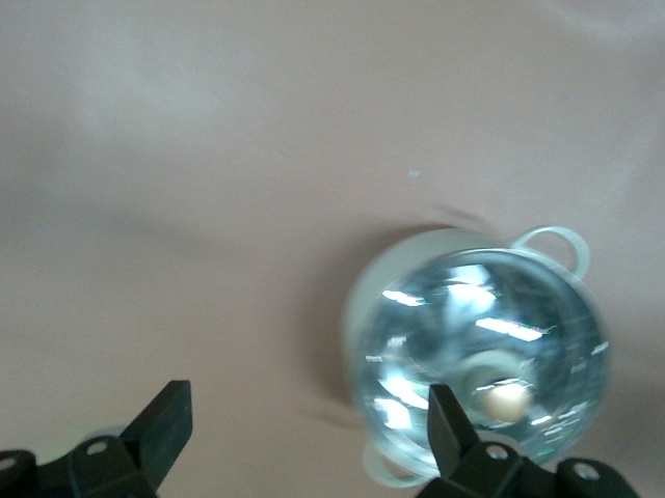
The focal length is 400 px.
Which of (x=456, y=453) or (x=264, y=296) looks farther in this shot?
(x=264, y=296)

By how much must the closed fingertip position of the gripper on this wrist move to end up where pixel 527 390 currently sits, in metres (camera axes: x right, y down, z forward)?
(0.163, 0.047, 0.155)

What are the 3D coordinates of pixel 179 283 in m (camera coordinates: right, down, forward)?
(-0.196, 0.038, 0.502)

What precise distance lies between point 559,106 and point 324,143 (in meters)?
0.278

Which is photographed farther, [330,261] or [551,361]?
[330,261]

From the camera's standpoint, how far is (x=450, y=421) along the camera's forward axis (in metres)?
0.122

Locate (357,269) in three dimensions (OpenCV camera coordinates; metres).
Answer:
(0.027, 0.019, 0.499)

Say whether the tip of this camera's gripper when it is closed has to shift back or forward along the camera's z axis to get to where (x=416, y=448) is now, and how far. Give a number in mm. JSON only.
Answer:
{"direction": "forward", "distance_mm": 229}

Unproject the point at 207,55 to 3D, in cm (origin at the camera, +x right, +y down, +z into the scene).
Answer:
(-14.6, -22.5, 45.5)

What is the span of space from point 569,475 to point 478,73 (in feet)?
1.513

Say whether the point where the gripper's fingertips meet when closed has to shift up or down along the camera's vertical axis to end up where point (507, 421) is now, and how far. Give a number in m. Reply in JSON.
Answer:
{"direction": "down", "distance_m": 0.072}

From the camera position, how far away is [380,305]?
36.6cm

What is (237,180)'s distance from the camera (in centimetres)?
47.9

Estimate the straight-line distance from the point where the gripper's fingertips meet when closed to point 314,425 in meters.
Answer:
0.409

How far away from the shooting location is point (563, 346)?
0.393m

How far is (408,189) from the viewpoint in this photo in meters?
0.482

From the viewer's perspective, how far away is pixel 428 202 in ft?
1.592

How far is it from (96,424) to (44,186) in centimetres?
31.8

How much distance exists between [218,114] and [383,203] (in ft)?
0.721

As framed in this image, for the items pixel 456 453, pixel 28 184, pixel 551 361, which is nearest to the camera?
pixel 456 453

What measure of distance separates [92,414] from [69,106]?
393 mm

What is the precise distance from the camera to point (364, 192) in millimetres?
482

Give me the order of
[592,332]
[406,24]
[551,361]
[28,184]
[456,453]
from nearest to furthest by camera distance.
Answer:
[456,453]
[592,332]
[551,361]
[406,24]
[28,184]

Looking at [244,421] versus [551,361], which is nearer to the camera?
[551,361]

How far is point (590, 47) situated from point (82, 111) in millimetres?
590

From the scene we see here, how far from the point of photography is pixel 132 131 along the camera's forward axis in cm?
46.8

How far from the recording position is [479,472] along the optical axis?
0.316ft
